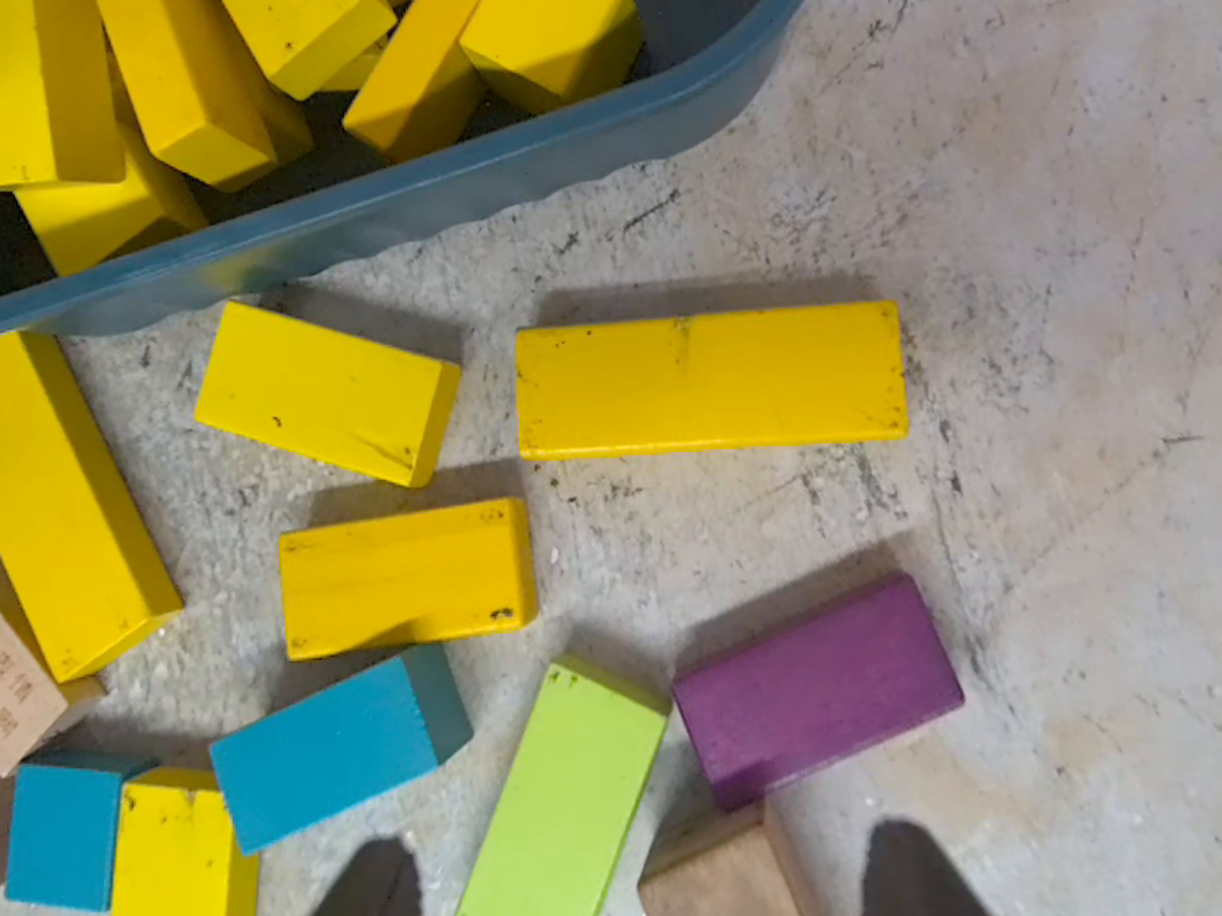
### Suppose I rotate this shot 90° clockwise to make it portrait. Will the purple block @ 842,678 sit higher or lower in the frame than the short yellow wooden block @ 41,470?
Lower.

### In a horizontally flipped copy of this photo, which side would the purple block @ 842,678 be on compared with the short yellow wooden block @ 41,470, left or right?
Left.

